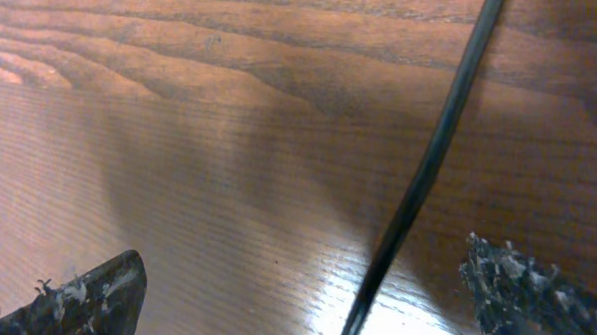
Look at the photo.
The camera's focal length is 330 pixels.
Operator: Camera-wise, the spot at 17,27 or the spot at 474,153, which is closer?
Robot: The spot at 474,153.
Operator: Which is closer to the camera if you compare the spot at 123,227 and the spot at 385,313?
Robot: The spot at 385,313.
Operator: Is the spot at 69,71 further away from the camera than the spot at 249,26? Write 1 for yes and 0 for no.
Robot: 1
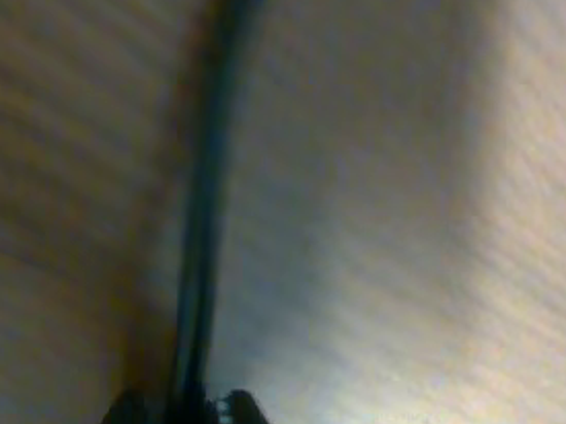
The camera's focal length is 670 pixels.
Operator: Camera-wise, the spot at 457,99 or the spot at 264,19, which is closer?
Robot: The spot at 264,19.
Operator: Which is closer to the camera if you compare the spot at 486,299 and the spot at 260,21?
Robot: The spot at 260,21.
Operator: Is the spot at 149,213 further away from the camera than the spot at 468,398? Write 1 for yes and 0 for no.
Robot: 0
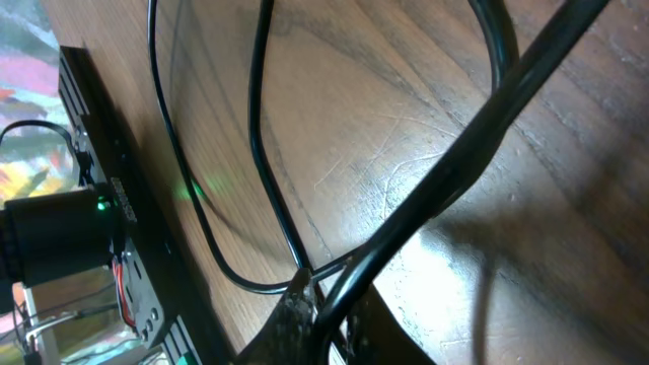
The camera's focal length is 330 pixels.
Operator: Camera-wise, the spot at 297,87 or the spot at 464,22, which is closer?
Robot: The spot at 464,22.
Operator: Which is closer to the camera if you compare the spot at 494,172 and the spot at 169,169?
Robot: The spot at 494,172.
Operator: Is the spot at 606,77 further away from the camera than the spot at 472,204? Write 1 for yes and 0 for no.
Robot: 0
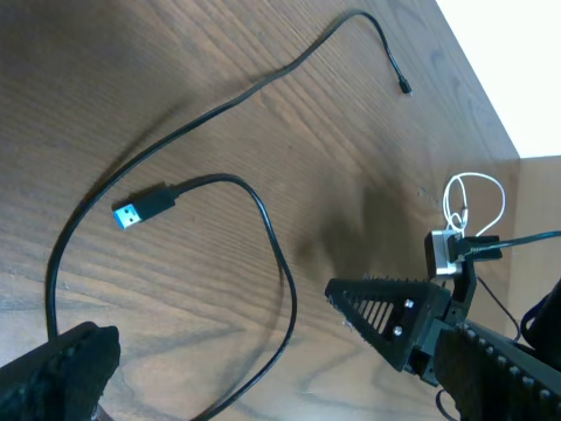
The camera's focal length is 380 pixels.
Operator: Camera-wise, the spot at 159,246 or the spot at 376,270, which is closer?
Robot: The spot at 159,246.
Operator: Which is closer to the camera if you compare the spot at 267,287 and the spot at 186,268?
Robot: The spot at 186,268.
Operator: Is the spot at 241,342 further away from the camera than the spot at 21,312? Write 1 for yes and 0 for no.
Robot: 1
